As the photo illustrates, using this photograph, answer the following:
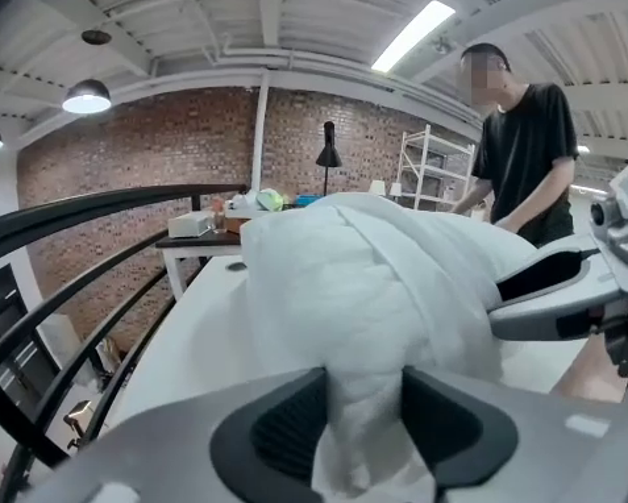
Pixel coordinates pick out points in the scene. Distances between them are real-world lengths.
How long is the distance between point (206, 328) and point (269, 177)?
2.843 m

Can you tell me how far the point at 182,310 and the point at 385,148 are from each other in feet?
10.917

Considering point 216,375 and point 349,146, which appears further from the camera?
point 349,146

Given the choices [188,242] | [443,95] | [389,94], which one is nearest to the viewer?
[188,242]

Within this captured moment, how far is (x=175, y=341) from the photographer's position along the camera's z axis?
0.246m

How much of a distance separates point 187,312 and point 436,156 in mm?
3928

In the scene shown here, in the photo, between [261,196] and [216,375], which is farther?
[261,196]

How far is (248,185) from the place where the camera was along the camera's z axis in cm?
282.9

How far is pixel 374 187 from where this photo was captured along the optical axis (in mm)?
2280

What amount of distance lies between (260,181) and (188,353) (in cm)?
280.4

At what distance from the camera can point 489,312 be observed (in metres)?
0.111

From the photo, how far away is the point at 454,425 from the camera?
0.043 metres

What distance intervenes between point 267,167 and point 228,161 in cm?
56.5

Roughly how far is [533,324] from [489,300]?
0.173ft

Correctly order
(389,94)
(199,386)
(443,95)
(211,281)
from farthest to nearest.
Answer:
(389,94), (443,95), (211,281), (199,386)

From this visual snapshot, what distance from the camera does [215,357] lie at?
0.742ft

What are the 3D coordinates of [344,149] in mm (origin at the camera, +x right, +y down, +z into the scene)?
(402, -1526, 2809)

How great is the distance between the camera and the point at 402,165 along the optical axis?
286.0 centimetres

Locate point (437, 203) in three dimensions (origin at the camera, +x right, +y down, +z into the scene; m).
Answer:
(2.235, -0.946, 3.198)

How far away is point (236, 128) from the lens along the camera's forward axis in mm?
2587

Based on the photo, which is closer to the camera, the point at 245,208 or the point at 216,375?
the point at 216,375

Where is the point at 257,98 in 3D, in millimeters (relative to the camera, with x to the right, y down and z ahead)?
(-865, -2134, 2491)

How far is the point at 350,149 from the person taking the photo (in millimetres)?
2817
